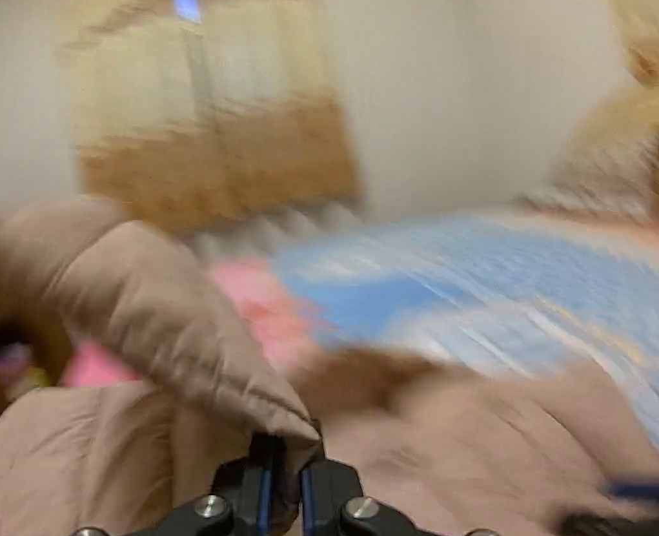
**Question:** Give me the range from the camera to the spot at (420, 187). In feet, please. Roughly is fine.
**Answer:** 7 ft

**Question:** camera to the spot at (109, 148) distance pls
In feet, please. Roughly is fine.
**Answer:** 6 ft

**Question:** Depth check: which is nearer the camera, the spot at (385, 123) or the spot at (510, 254)?
**Answer:** The spot at (510, 254)

**Question:** Camera distance of the spot at (213, 259) (feet)? Roughly is fine.
**Answer:** 7 ft

**Question:** what depth is the spot at (379, 225) at
In feet, please. Roughly is fine.
**Answer:** 7 ft

**Question:** The spot at (109, 148) is how far from the spot at (379, 225) (feet)? Roughly is fine.
**Answer:** 5 ft

**Question:** Between the spot at (461, 296) and the spot at (213, 259), how far is it (feet)? Roughly is fine.
**Answer:** 5 ft

